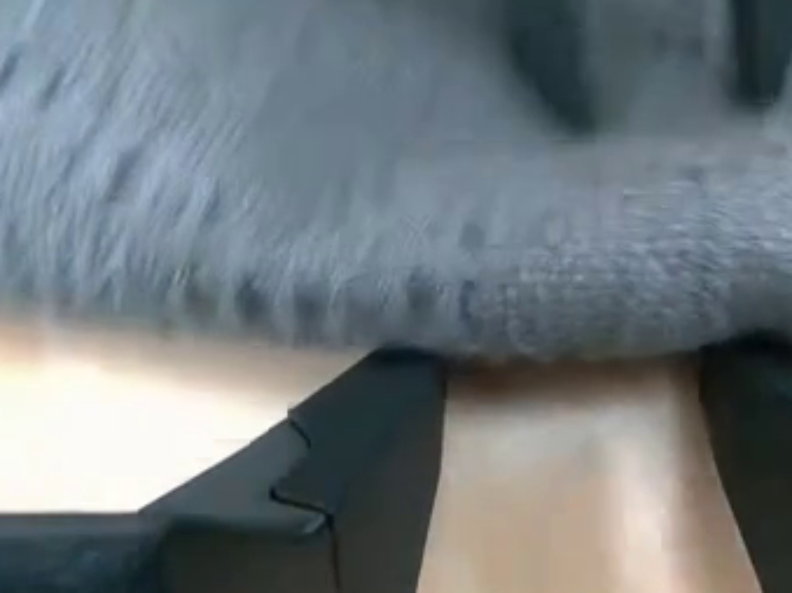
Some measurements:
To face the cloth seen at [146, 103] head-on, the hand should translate 7 cm to the left and 3 cm up.
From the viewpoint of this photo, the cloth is 11 cm away.
